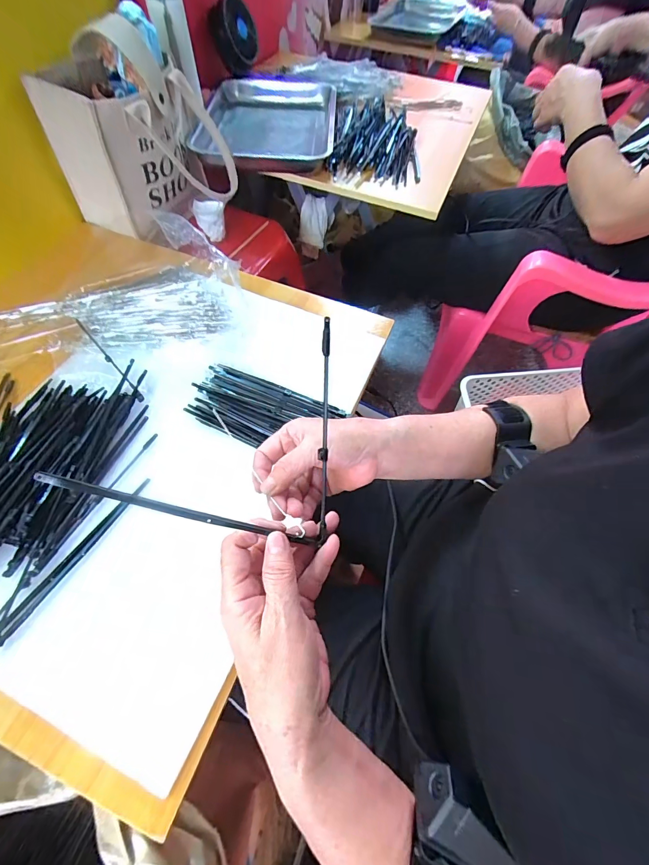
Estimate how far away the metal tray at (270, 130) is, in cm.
72.0
